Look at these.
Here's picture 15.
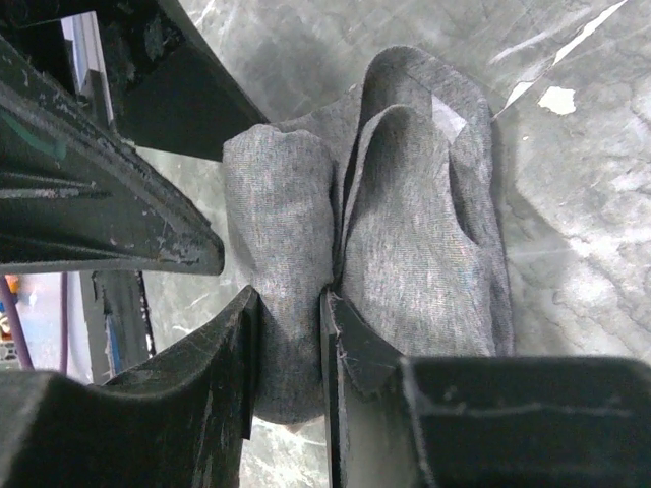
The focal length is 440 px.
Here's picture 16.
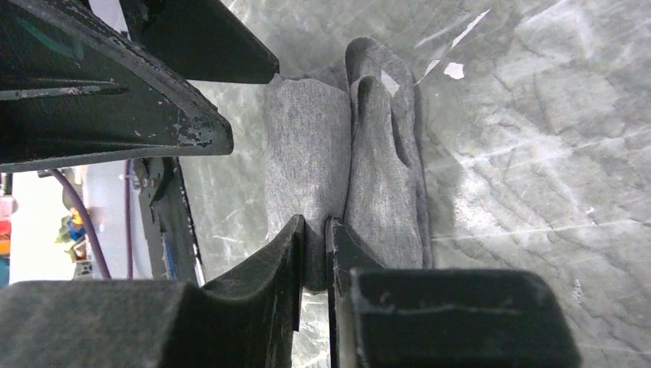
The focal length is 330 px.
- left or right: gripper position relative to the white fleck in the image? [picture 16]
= left
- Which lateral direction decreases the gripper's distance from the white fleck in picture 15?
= right
